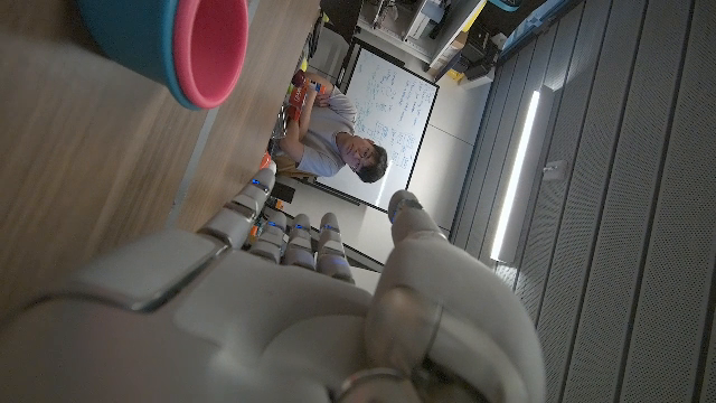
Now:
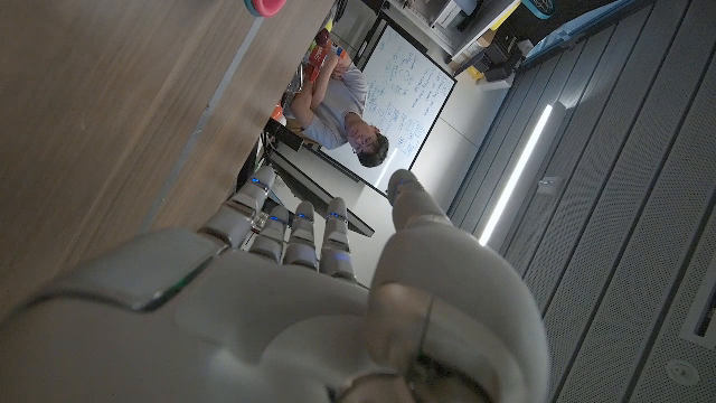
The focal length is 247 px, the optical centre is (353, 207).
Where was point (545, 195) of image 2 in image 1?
[552, 181]
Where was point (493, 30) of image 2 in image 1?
[466, 32]
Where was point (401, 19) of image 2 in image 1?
[373, 40]
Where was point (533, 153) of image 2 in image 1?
[530, 142]
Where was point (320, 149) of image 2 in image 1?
[316, 180]
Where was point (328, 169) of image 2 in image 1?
[328, 198]
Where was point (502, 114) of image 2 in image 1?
[490, 108]
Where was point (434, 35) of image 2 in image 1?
[408, 47]
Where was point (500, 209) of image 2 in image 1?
[509, 205]
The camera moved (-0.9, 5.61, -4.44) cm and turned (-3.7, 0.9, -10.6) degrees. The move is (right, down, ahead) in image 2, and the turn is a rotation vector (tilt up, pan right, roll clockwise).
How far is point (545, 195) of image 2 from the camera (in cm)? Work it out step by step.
Match in image 1: (552, 181)
Lens distortion: small
With the camera's turn undone = (552, 181) rotated by (3.7, -0.9, 10.6) degrees = (549, 202)
Disparity in y = 202 - 195 = 7 px, too small to triangulate
Depth ≈ 167.2 cm
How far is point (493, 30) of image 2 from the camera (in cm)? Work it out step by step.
Match in image 1: (466, 32)
Lens distortion: small, but non-square pixels can throw off triangulation
Depth ≈ 195.7 cm
